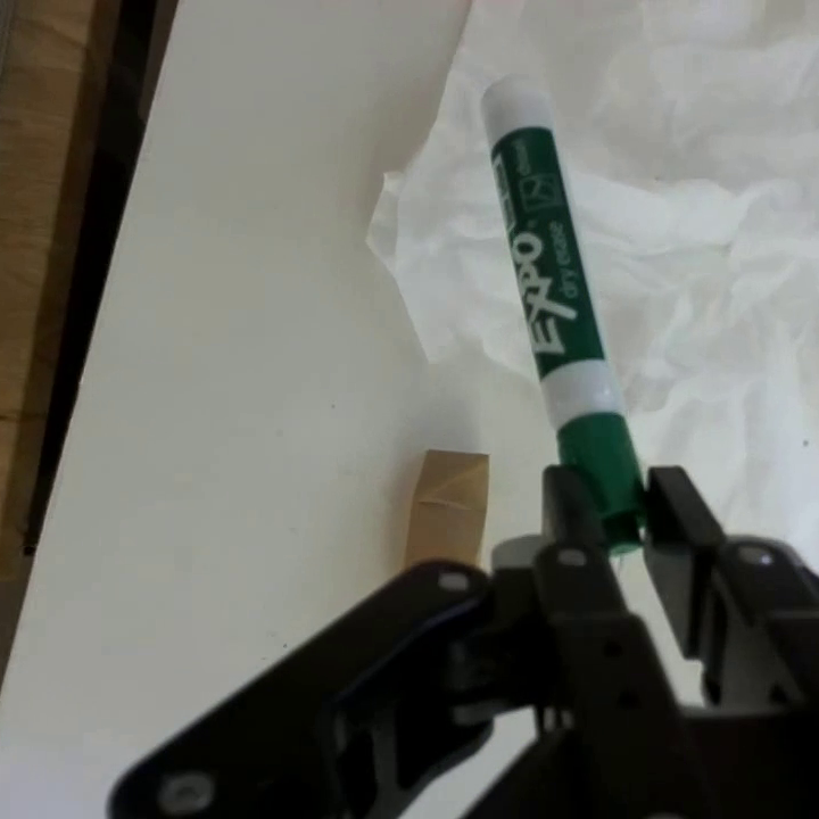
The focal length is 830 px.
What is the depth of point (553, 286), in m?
0.190
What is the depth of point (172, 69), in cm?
27.5
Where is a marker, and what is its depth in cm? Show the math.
Position in the image: (548, 249)
Opposite edges: (526, 326), (594, 308)
Size in pixels = √((594 − 526)² + (326 − 308)²) = 70 px
Actual size ≈ 1.6 cm
Depth = focal length × actual size / size in pixels = 830 × 1.6 / 70 = 19.0 cm
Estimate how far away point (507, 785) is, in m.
0.087
